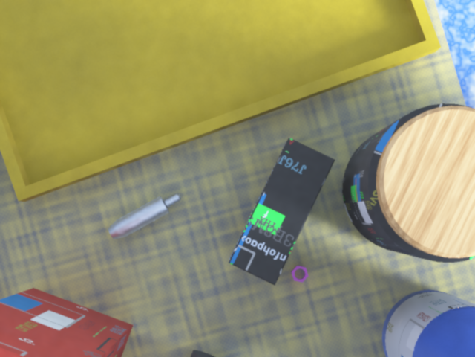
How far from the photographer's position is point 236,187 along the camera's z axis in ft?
2.00

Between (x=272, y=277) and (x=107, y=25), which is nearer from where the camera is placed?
(x=272, y=277)

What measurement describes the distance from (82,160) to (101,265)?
0.07 metres

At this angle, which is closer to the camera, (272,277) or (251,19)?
(272,277)

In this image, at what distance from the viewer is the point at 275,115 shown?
613 millimetres

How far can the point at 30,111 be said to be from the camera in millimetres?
611

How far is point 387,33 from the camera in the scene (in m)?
0.61

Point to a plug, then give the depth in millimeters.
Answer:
(142, 216), 599 millimeters

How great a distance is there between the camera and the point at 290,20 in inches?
24.09

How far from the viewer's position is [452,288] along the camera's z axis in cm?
60.8

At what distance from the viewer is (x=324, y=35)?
2.006 feet

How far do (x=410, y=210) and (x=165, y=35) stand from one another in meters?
0.23

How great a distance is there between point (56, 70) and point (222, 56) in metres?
0.11

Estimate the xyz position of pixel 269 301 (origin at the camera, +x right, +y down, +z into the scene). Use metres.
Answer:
(0.021, 0.079, 0.608)

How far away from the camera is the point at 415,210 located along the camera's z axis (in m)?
0.46

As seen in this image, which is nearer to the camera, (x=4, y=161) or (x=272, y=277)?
(x=272, y=277)

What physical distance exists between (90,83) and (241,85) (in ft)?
0.32

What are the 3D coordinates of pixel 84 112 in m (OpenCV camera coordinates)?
(-0.099, -0.042, 0.611)
